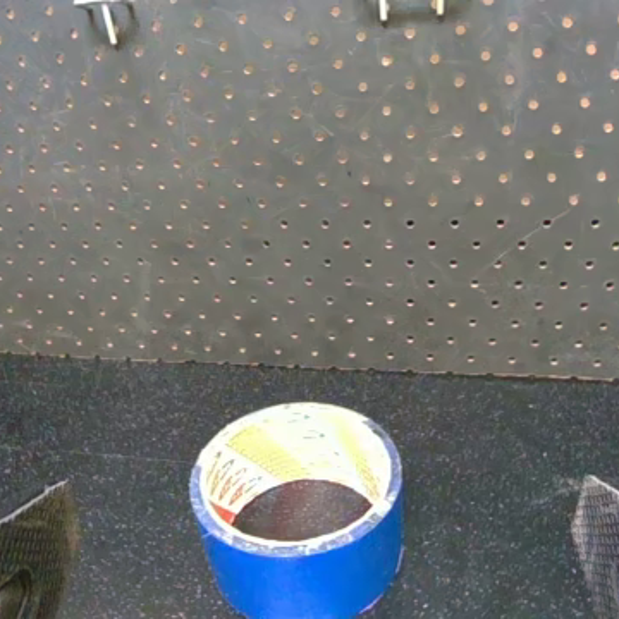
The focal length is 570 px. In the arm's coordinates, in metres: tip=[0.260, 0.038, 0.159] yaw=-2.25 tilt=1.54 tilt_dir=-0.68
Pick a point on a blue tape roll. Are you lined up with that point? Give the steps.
Blue tape roll: at (322, 576)
Where the gripper would land if lowered straight down: below the image
Gap right in the image ≈ -0.011 m
Gap up in the image ≈ 0.063 m
Image right, in the arm's axes = (cos(yaw), sin(yaw)) = (cos(-2.25), sin(-2.25)) = (-0.628, -0.778)
Image up, in the arm's axes = (-sin(yaw), cos(yaw)) = (0.778, -0.628)
Move = gap right × image right + gap up × image up = -0.011 × (-0.628, -0.778) + 0.063 × (0.778, -0.628) = (0.056, -0.031) m
Goal = tip + move = (0.260, 0.038) + (0.056, -0.031) = (0.316, 0.007) m
Length of the move = √(0.056² + (-0.031)²) = 0.064 m
Lined up (within 0.02 m)? 0.064 ≥ 0.02, so no
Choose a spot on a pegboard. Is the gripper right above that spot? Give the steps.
Pegboard: at (521, 188)
Where the gripper would land if lowered straight down: below the image
Gap right in the image ≈ 0.103 m
Gap up in the image ≈ 0.235 m
Image right, in the arm's axes = (cos(yaw), sin(yaw)) = (cos(-2.25), sin(-2.25)) = (-0.628, -0.778)
Image up, in the arm's axes = (-sin(yaw), cos(yaw)) = (0.778, -0.628)
Move = gap right × image right + gap up × image up = 0.103 × (-0.628, -0.778) + 0.235 × (0.778, -0.628) = (0.118, -0.228) m
Goal = tip + move = (0.260, 0.038) + (0.118, -0.228) = (0.378, -0.190) m
Length of the move = √(0.118² + (-0.228)²) = 0.257 m
Lined up (within 0.02 m)? 0.257 ≥ 0.02, so no
